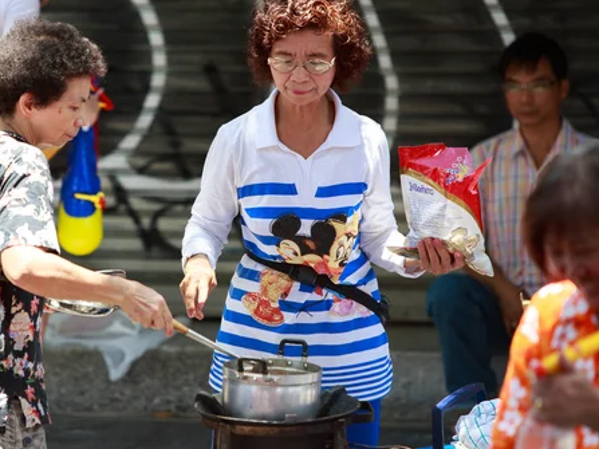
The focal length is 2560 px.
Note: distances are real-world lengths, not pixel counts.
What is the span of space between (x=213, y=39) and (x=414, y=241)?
21.2 feet

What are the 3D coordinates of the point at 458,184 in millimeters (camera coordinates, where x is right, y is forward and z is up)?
(458, 7359, 115)

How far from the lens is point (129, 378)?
1327cm

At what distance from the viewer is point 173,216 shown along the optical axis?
14.2 metres

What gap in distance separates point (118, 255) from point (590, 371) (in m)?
9.70

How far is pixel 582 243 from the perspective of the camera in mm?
4480

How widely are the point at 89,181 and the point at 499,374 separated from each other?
2209mm

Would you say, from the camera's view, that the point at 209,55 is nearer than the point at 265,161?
No

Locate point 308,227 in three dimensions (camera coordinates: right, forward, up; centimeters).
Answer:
(3, 772, -1)

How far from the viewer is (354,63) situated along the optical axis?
8021 mm

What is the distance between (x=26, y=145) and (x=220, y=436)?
3.05 ft

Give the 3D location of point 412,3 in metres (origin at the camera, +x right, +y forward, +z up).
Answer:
(0.60, 13.58, 1.17)

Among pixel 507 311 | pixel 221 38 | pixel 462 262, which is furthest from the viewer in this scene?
pixel 221 38

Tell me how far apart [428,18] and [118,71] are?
5.74 ft

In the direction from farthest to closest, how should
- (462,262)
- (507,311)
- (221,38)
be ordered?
(221,38) → (507,311) → (462,262)

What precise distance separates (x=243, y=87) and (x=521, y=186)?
2507mm

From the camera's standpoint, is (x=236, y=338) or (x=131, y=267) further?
(x=131, y=267)

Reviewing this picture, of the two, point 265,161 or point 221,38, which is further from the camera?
point 221,38

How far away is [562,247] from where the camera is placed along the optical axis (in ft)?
14.9

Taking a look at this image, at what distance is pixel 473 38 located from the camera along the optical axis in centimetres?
1354

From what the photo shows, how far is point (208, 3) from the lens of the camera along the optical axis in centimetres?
1384

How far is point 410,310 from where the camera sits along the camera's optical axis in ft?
45.5

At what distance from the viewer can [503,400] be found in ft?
16.1
